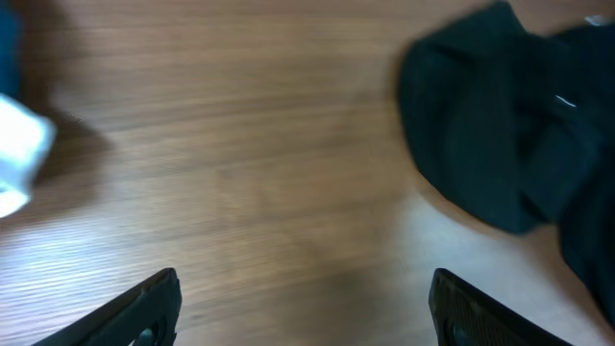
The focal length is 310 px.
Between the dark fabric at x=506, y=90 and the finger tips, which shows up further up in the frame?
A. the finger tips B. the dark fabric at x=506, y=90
B.
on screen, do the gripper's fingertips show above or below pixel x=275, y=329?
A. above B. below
A.
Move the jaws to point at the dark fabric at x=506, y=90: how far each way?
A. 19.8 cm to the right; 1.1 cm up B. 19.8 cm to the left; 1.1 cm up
A.
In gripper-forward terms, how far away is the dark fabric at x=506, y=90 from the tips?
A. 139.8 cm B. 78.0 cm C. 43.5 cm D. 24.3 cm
D.
